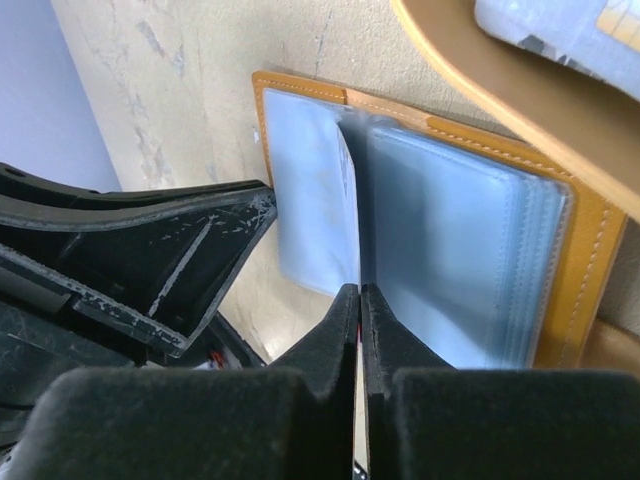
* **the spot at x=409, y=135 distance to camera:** 0.129 m
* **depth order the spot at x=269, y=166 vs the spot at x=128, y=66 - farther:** the spot at x=128, y=66
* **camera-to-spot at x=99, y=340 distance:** 0.192 m
